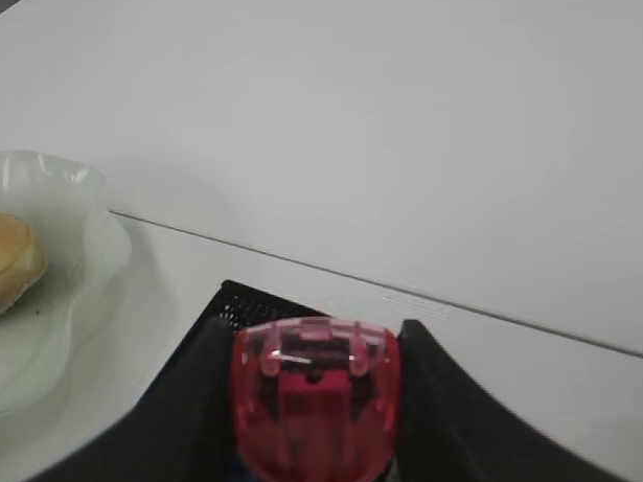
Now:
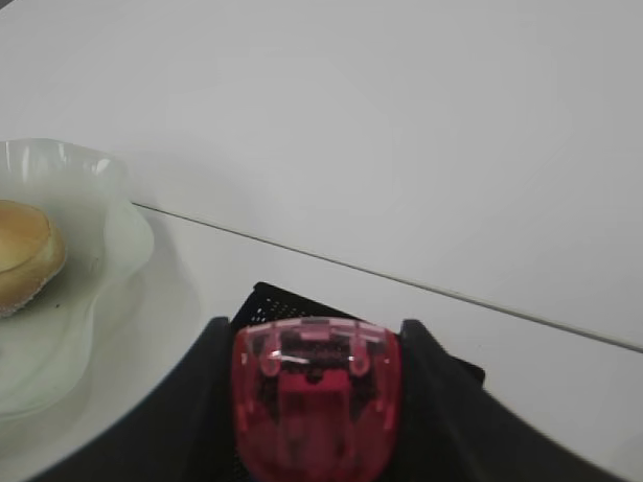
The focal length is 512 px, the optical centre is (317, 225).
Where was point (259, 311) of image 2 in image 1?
[227, 307]
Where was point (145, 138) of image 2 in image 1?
[125, 148]
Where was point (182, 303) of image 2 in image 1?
[159, 307]
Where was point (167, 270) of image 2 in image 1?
[145, 275]
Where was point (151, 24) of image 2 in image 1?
[130, 37]
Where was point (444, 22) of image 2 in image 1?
[413, 35]
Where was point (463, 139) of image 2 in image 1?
[429, 147]
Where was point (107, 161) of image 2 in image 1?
[86, 171]
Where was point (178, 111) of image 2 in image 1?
[156, 122]
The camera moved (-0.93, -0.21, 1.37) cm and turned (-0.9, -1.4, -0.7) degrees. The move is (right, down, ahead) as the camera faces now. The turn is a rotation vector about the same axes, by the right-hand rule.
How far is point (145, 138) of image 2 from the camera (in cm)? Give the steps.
In image 1: (125, 148)
Lens distortion: small
Corrected for the turn = (125, 148) rotated by (0.9, 1.4, 0.7) degrees = (140, 138)
Disparity in x = 140 − 145 = -5 px, too small to triangulate
Depth by eye ≈ 39.8 cm
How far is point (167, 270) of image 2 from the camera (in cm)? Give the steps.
In image 1: (145, 275)
Lens distortion: small
Corrected for the turn = (145, 275) rotated by (0.9, 1.4, 0.7) degrees = (158, 265)
Disparity in x = 158 − 167 = -9 px, too small to triangulate
Depth by eye ≈ 30.7 cm
